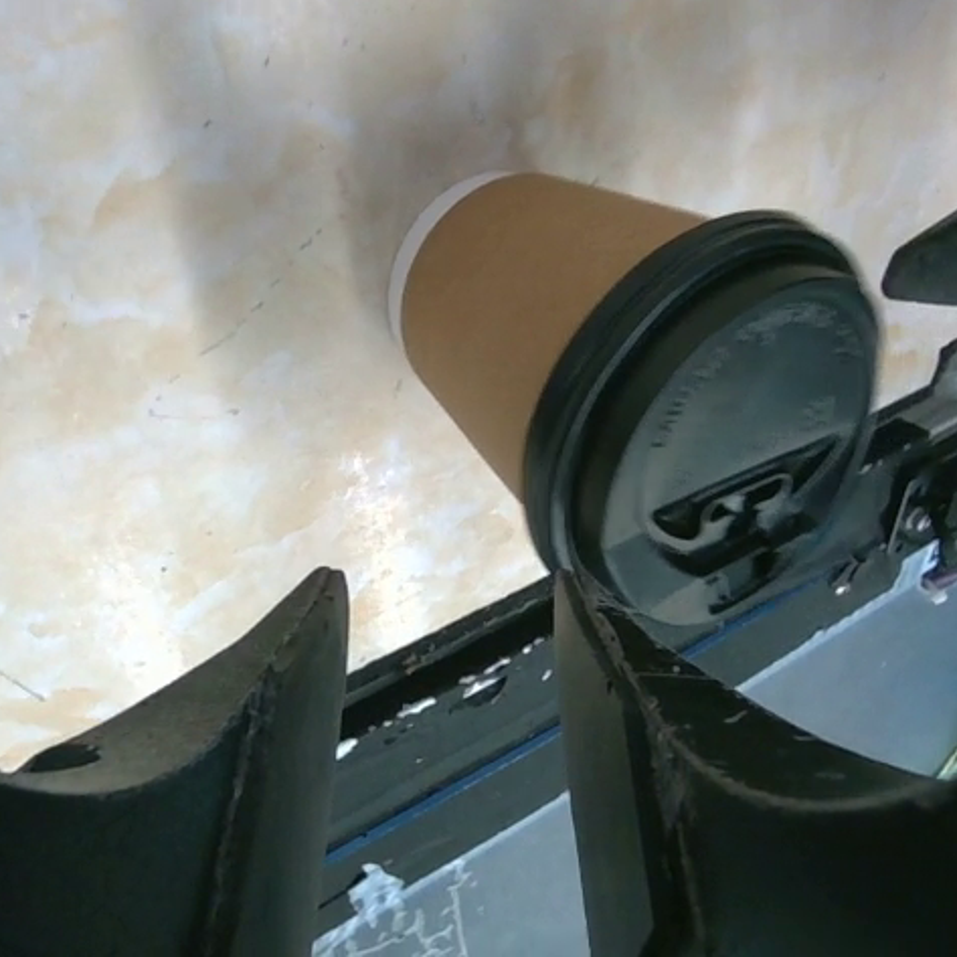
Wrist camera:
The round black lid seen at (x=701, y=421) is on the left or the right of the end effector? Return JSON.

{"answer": "right"}

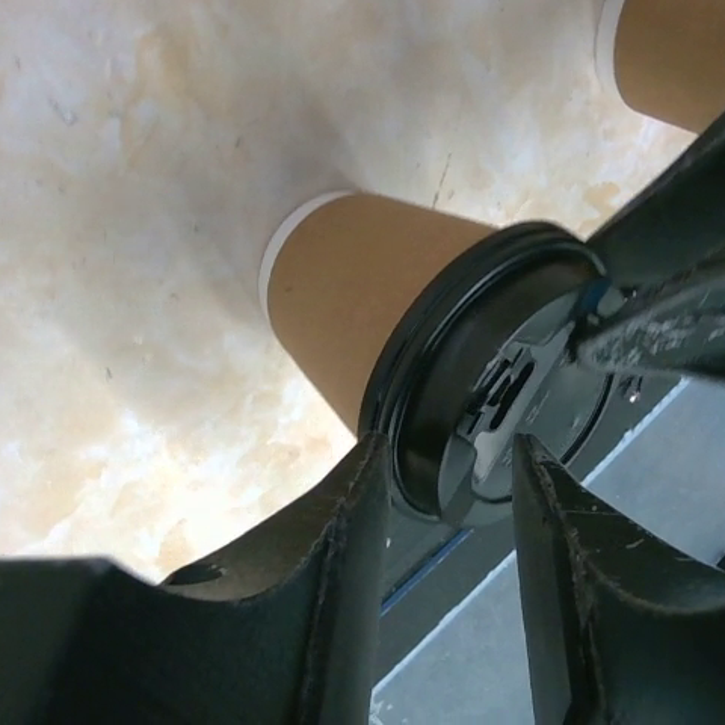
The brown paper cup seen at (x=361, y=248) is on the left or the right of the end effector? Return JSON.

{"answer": "left"}

